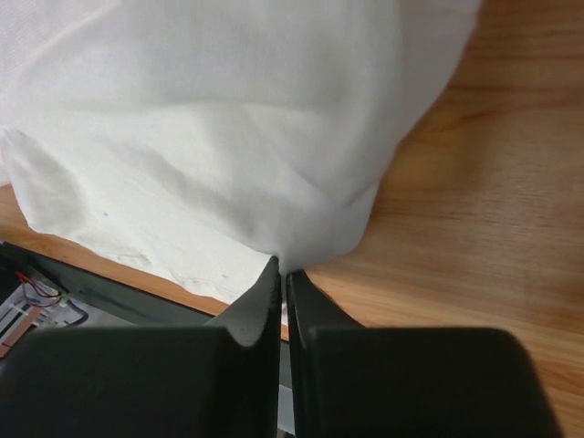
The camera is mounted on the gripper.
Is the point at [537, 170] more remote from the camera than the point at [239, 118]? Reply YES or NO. NO
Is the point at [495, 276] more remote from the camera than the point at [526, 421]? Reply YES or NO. YES
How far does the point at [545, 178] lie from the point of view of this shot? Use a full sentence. The distance from the camera to the point at [545, 178] is 7.4 centimeters.
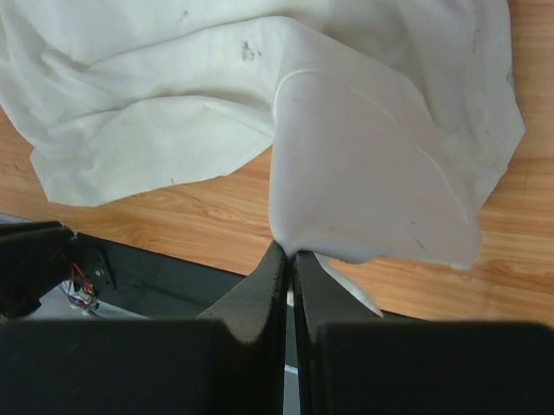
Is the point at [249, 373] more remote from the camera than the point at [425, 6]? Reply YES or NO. NO
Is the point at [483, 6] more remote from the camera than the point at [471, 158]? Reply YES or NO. NO
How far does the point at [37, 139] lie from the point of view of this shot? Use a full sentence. The distance from the camera to the point at [37, 139] is 47.0 centimeters.
